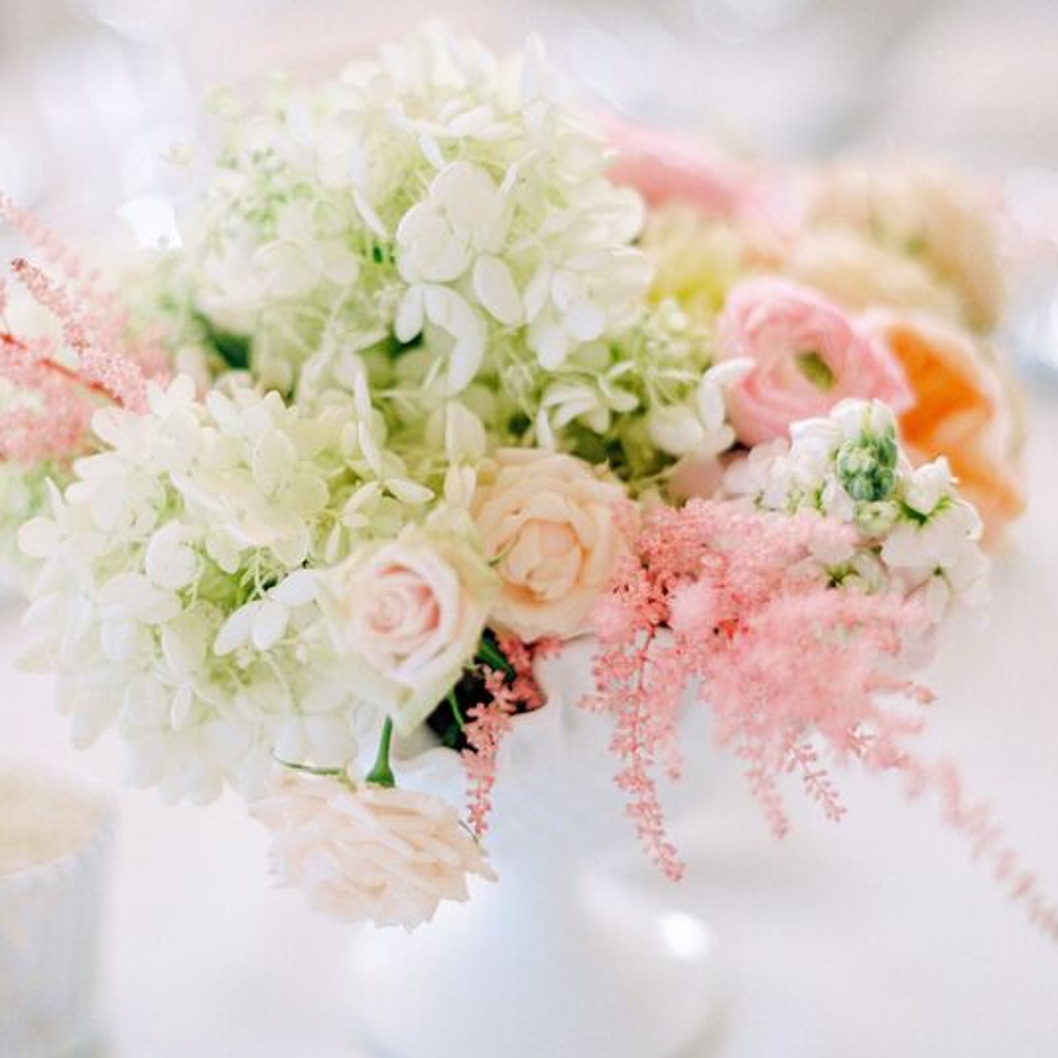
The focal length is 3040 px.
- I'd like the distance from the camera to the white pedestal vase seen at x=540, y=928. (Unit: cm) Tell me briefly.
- The white pedestal vase seen at x=540, y=928 has a depth from the camera of 83 cm.
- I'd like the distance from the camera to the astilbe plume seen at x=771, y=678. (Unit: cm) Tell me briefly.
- The astilbe plume seen at x=771, y=678 has a depth from the camera of 67 cm.
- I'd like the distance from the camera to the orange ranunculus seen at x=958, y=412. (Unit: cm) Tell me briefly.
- The orange ranunculus seen at x=958, y=412 has a depth from the camera of 80 cm.
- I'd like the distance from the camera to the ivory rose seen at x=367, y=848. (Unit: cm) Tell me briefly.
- The ivory rose seen at x=367, y=848 has a depth from the camera of 71 cm.
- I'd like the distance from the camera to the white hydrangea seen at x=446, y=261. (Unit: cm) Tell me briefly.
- The white hydrangea seen at x=446, y=261 has a depth from the camera of 72 cm.
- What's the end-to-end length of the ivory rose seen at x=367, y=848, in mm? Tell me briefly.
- The length of the ivory rose seen at x=367, y=848 is about 59 mm.
